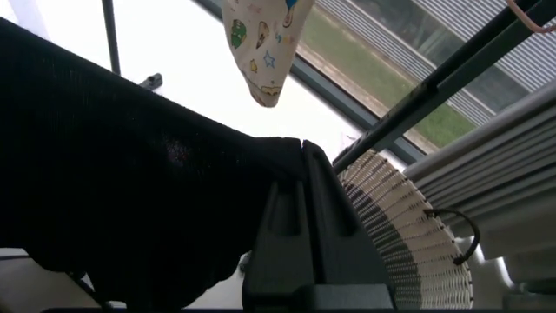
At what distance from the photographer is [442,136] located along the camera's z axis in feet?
4.53

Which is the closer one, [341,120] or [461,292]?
[461,292]

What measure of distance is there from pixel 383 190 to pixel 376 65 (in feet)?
2.47

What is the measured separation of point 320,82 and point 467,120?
2.306 feet

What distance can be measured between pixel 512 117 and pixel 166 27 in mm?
1450

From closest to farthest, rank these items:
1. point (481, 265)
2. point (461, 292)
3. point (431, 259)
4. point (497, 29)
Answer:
point (497, 29) < point (461, 292) < point (431, 259) < point (481, 265)

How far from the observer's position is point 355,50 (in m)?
1.35

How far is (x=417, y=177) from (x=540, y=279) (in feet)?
2.25

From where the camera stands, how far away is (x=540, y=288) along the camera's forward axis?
1.24 m

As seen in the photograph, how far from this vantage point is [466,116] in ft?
4.15

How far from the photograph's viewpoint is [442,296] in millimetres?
712

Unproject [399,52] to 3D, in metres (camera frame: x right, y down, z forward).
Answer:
(0.551, -0.464, 1.261)

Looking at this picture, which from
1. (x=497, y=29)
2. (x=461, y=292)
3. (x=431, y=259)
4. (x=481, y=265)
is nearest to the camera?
(x=497, y=29)

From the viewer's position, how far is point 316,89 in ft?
4.86

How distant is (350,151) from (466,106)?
91.9 centimetres

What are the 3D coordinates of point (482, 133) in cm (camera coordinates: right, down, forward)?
(75.8, -8.3, 103.0)

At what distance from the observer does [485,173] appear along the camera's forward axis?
42.28 inches

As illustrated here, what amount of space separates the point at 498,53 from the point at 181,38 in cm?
128.6

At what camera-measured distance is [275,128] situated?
1280 millimetres

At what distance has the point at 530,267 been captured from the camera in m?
1.25

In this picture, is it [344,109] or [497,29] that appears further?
[344,109]

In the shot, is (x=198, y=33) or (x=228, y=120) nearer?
(x=228, y=120)

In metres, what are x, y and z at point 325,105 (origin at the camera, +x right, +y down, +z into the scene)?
(0.256, -0.263, 1.473)
